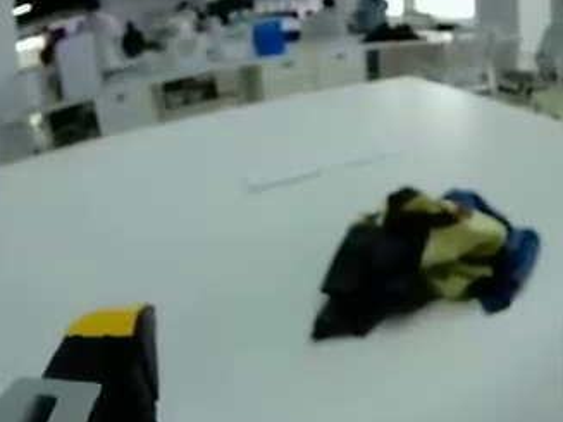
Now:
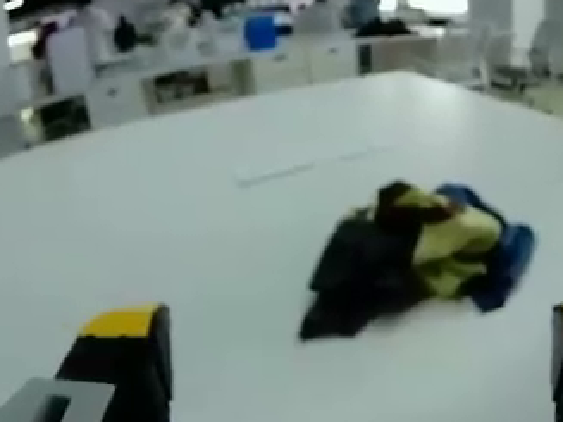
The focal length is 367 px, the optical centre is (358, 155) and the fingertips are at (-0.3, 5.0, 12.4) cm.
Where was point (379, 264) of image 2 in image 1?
[387, 267]
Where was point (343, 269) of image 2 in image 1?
[353, 273]
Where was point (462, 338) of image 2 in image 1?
[469, 339]
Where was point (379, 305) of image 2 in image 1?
[388, 307]
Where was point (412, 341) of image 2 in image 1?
[421, 342]
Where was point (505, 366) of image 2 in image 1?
[512, 366]
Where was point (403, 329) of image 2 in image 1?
[413, 330]
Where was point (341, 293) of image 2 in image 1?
[352, 296]
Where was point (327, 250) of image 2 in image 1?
[338, 254]
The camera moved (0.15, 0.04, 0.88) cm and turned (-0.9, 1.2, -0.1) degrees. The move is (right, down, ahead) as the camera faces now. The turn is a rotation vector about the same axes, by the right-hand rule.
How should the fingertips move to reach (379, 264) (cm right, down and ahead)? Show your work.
Same point in image 1: (387, 267)
Lens distortion: small
Corrected for the turn = (387, 267) rotated by (0.9, -1.2, 0.1) degrees = (379, 261)
Shift in y = 261 - 264 = -3 px, too small to triangulate
Depth ≈ 32.3 cm
Right of the camera ≈ 1.9 cm
Down from the camera ≈ 9.9 cm
Offset = (right, down, depth) - fingertips = (1.9, 9.9, 32.3) - (-0.3, 5.0, 12.4) = (2.2, 4.9, 19.9) cm
Would closing now pinch that exact spot? no
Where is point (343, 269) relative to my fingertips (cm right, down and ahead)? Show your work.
Same point in image 1: (353, 273)
Lens distortion: small
Corrected for the turn = (353, 273) rotated by (0.9, -1.2, 0.1) degrees = (345, 267)
Shift in x = 345 - 343 = 2 px, too small to triangulate
Depth ≈ 33.1 cm
Right of the camera ≈ -1.4 cm
Down from the camera ≈ 10.6 cm
Offset = (right, down, depth) - fingertips = (-1.4, 10.6, 33.1) - (-0.3, 5.0, 12.4) = (-1.1, 5.6, 20.7) cm
Would closing now pinch that exact spot? no
